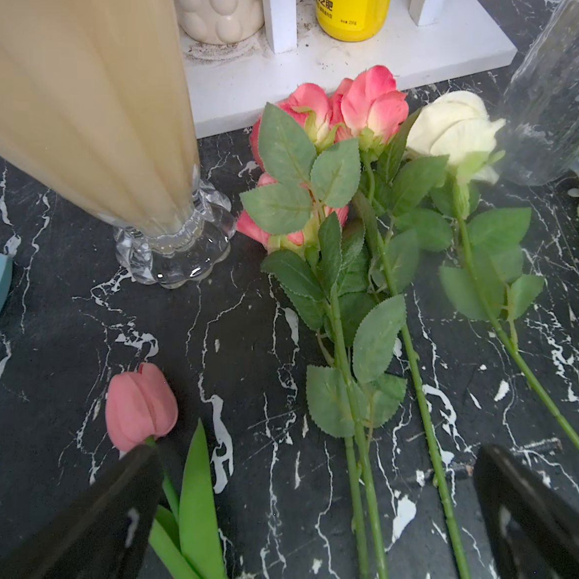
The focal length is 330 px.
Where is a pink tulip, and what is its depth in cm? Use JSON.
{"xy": [141, 406], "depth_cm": 18.7}
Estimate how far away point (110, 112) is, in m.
0.126
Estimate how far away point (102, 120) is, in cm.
12.7
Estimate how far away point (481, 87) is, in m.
0.343
